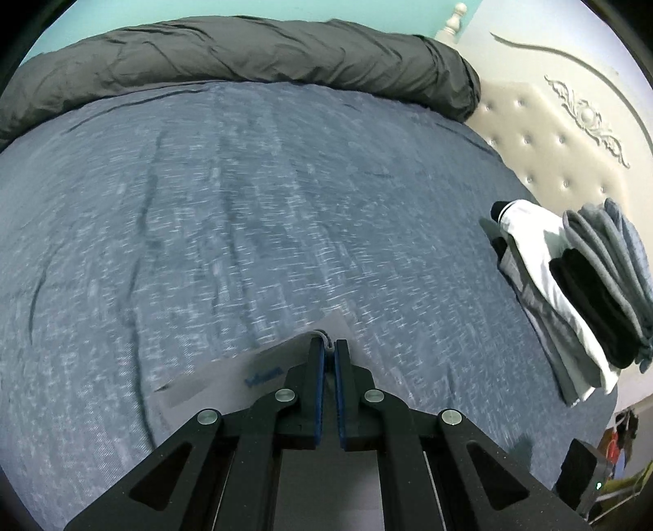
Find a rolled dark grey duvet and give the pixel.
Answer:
[245,53]

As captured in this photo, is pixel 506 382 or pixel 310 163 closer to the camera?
pixel 506 382

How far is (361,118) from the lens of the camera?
0.503 metres

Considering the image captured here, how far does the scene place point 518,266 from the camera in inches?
13.16

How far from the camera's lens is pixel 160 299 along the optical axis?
0.188 meters

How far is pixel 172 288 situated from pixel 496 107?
1027mm

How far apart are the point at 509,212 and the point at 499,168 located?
0.416 m

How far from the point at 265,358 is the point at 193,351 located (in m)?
0.062

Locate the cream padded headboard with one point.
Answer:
[551, 135]

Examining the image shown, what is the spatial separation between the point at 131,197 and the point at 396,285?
0.345 metres

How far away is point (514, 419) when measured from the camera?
8.92 inches

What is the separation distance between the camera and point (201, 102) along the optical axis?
37.4cm

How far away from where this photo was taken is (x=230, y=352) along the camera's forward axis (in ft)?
0.619

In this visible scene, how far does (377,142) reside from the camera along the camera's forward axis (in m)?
0.455

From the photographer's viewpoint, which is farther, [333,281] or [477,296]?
[477,296]

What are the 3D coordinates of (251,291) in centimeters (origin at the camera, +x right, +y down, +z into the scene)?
(-7.1, 1.1, 22.3)

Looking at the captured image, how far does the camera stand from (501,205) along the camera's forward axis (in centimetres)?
36.1

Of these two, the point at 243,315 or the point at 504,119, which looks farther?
the point at 504,119

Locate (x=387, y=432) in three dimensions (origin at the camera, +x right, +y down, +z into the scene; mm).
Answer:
(17, 44, 61)
